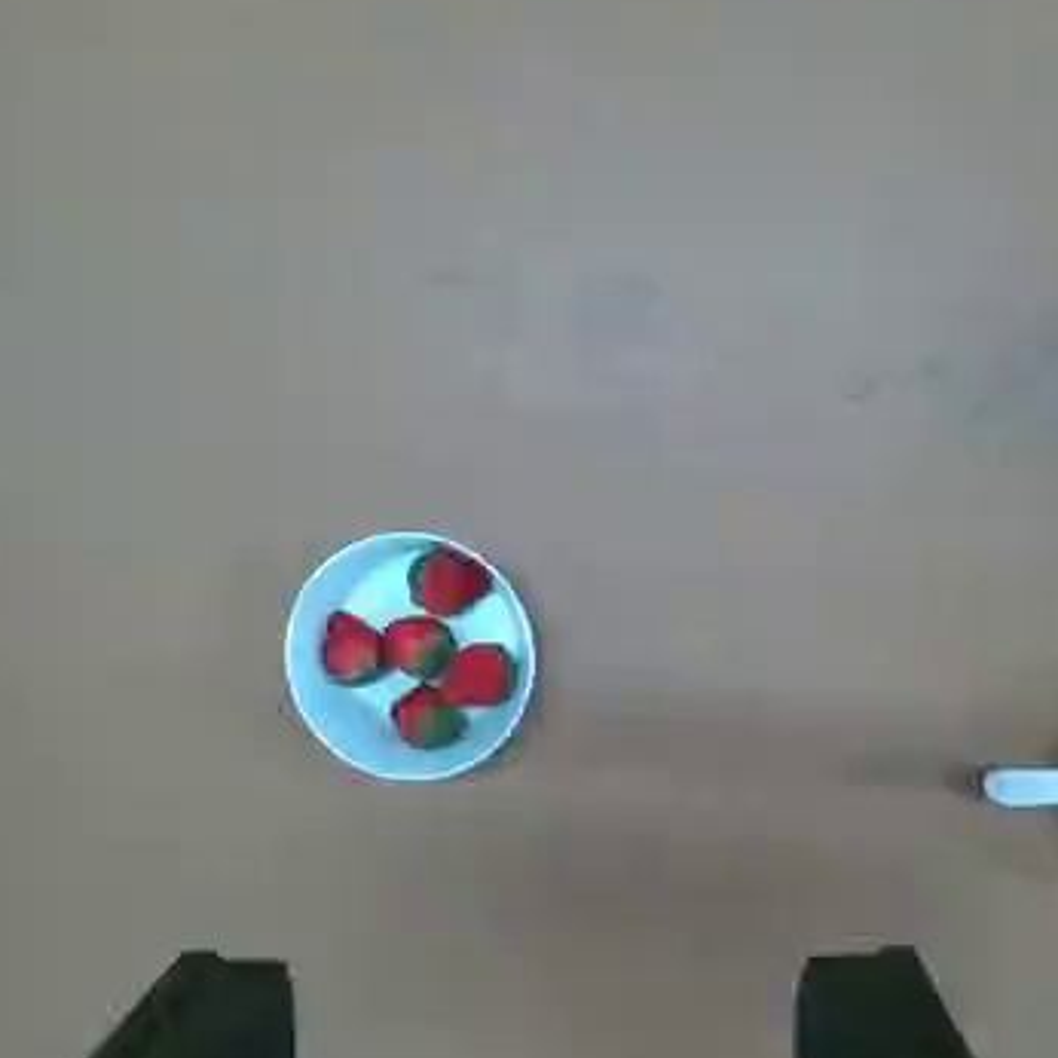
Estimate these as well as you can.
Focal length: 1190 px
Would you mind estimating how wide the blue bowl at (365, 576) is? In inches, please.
4.7 in

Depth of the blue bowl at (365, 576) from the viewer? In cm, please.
58.6 cm

